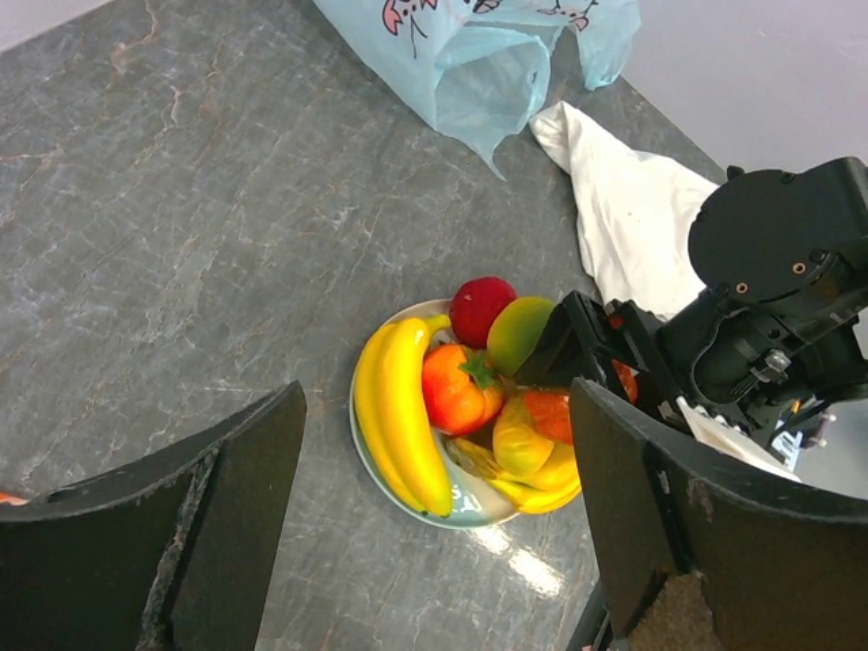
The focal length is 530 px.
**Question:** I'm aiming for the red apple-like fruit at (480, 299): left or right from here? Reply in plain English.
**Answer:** Relative to the gripper, the red apple-like fruit at (480, 299) is on the right.

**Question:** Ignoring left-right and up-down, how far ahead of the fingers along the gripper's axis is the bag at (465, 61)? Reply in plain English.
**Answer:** Projected onto the approach axis, the distance from the fingertips to the bag at (465, 61) comes to 16.8 inches.

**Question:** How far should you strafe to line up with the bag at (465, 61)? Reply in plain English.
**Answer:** With respect to the gripper tips, the lateral displacement of the bag at (465, 61) is 1.0 inches right.

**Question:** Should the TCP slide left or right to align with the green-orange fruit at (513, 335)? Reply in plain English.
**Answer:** From the hand's current position, the green-orange fruit at (513, 335) is to the right.

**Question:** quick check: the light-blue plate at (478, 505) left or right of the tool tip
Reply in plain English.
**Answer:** To reach the light-blue plate at (478, 505), the hand has to go right.

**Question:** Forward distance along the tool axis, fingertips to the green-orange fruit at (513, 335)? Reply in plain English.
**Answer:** Ignoring sideways offset, the green-orange fruit at (513, 335) is ahead of the fingertips along the gripper's axis by 7.2 inches.

